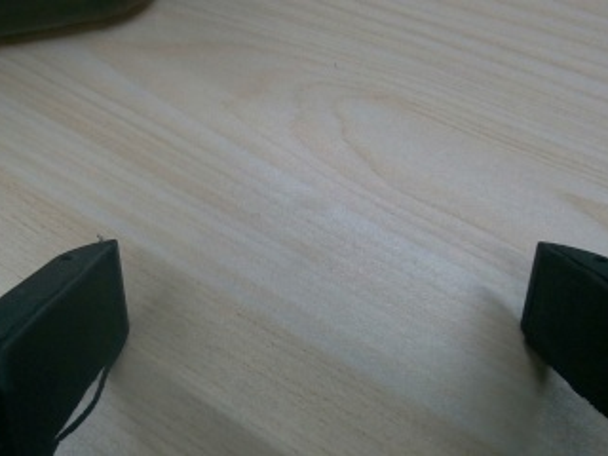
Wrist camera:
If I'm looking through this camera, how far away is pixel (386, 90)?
Around 0.133 metres.
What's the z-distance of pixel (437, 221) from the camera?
Its depth is about 0.111 metres.
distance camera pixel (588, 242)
Close to 0.110 metres.
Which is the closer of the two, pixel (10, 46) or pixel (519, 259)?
Pixel (519, 259) is nearer the lens.
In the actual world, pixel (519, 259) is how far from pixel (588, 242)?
0.020 metres or so.
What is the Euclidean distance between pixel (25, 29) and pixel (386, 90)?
Close to 0.125 metres.
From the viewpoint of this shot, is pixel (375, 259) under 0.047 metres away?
nope
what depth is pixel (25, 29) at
Close to 0.138 metres.
